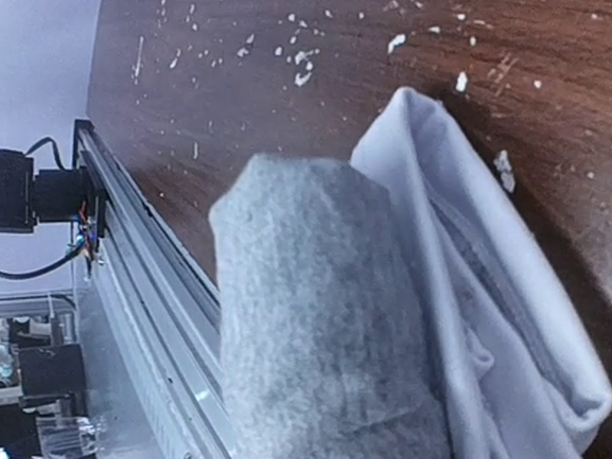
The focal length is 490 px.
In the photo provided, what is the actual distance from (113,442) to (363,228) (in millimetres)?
587

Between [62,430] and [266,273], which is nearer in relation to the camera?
[266,273]

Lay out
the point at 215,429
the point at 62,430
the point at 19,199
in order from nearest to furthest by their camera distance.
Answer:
the point at 215,429
the point at 19,199
the point at 62,430

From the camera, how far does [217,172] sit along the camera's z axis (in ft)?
0.70

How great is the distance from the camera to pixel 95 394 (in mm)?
634

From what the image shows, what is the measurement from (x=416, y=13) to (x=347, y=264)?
7.1 cm

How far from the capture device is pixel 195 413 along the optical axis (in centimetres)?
25.0

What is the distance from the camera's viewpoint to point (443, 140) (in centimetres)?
9.7

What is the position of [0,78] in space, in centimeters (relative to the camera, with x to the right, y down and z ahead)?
(-43.6, -21.8, 58.7)

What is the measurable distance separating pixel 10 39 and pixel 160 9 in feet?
1.40

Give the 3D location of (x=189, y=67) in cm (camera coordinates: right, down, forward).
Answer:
(-6.2, -8.6, 24.8)

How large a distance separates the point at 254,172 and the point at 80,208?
499 mm

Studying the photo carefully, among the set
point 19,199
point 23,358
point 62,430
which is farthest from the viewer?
point 62,430

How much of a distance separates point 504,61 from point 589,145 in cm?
2.6

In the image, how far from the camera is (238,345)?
0.08 metres

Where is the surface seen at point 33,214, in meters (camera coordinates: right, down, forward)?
(-0.301, -0.020, 0.487)

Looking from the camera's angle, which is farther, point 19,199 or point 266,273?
point 19,199

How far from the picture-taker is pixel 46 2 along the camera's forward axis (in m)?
0.58

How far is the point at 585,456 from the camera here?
72 mm

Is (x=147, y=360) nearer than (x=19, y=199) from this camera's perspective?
Yes

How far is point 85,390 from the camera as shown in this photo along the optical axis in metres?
0.75

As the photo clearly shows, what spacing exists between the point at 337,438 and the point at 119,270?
387 mm

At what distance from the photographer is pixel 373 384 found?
0.218 feet
